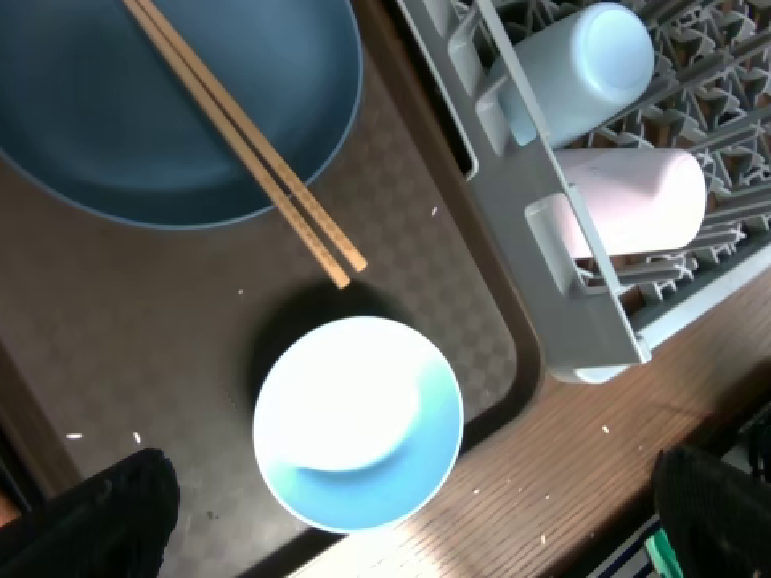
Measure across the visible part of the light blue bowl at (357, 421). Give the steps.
Physical span ≈ 12.1 cm
Edges: (336, 319), (378, 525)
Span in pixels = √((378 - 336)² + (525 - 319)²) = 210 px
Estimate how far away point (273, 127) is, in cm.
32.9
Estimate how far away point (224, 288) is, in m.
0.32
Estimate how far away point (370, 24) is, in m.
0.35
